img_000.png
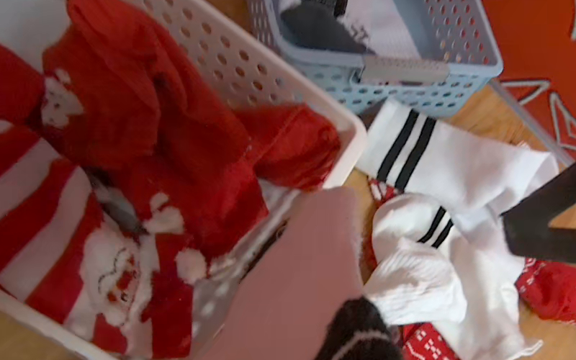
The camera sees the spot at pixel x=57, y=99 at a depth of 33.4 cm.
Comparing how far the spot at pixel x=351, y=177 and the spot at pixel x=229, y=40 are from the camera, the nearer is the spot at pixel x=229, y=40.
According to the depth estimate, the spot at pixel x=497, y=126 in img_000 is 51.1 cm from the camera.
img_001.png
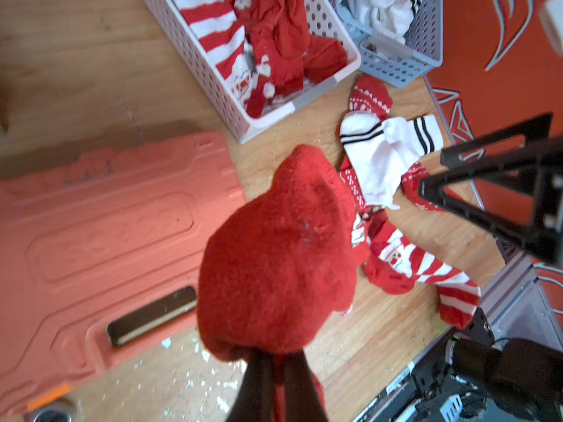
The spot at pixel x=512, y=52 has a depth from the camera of 45.0 cm.
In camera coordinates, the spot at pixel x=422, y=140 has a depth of 47.5 cm.
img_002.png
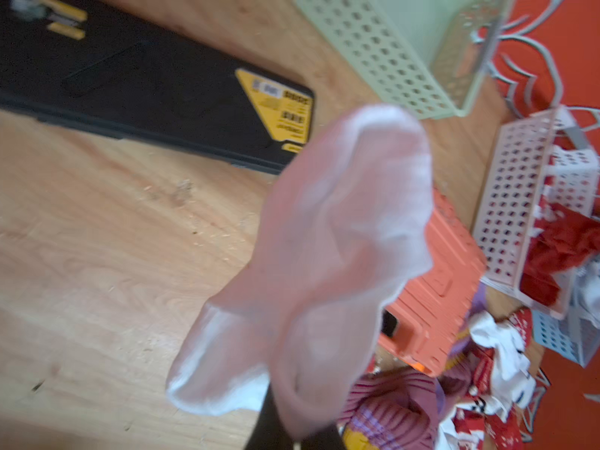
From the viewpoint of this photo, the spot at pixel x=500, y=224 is 41.5 cm away.
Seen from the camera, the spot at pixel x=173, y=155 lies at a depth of 23.2 cm.
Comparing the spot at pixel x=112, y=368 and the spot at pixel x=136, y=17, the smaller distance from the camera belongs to the spot at pixel x=136, y=17.
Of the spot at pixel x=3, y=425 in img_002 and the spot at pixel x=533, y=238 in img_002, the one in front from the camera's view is the spot at pixel x=3, y=425 in img_002.
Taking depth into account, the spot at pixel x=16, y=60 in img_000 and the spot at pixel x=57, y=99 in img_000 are 3.6 cm apart.
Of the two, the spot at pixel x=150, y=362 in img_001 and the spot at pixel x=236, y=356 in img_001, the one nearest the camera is the spot at pixel x=236, y=356 in img_001.
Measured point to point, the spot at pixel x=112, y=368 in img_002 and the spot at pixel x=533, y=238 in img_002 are 62.3 cm apart.
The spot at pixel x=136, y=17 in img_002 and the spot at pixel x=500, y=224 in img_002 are 52.7 cm apart.
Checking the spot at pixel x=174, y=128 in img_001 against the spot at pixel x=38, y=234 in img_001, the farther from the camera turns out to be the spot at pixel x=174, y=128 in img_001.
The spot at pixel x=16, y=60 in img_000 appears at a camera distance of 34.8 cm.
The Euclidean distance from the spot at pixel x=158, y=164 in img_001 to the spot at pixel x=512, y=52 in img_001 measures 64.9 cm.
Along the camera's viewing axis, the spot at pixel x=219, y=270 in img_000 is 33.5 cm out.
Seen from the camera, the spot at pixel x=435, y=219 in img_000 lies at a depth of 39.0 cm.
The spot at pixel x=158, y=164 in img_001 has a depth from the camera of 25.2 cm.
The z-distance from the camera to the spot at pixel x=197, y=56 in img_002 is 21.1 cm.
